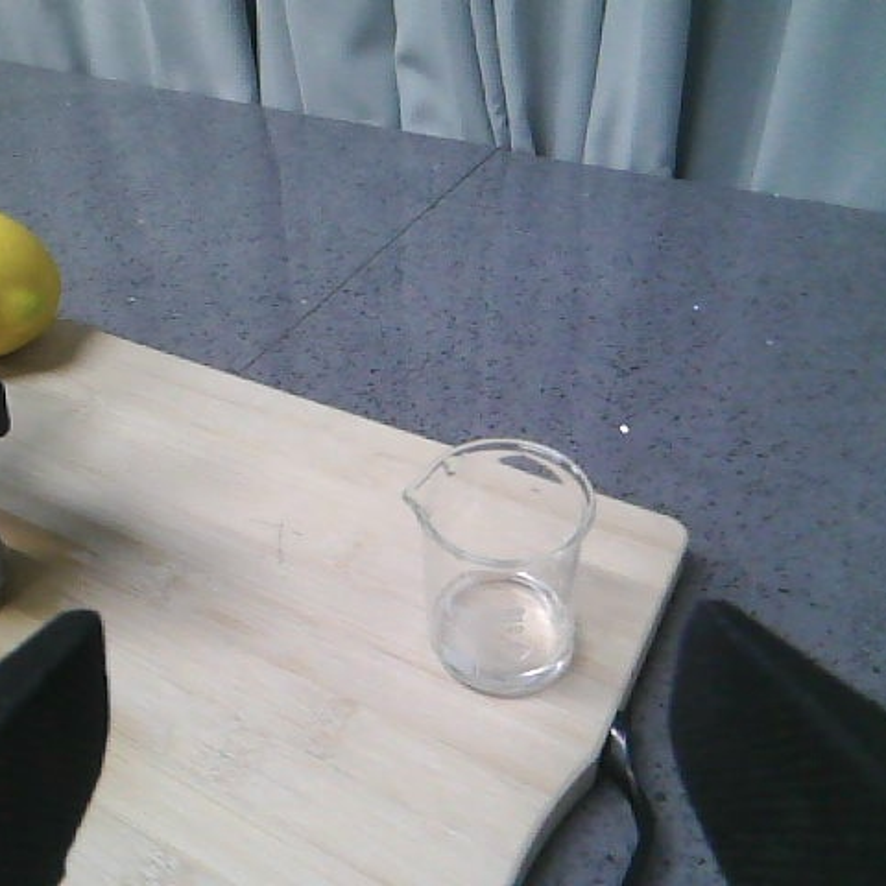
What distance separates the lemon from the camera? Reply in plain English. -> The lemon sits 37.6 cm from the camera.
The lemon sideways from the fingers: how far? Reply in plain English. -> The TCP must translate sideways to align with the lemon, by 16.1 cm left.
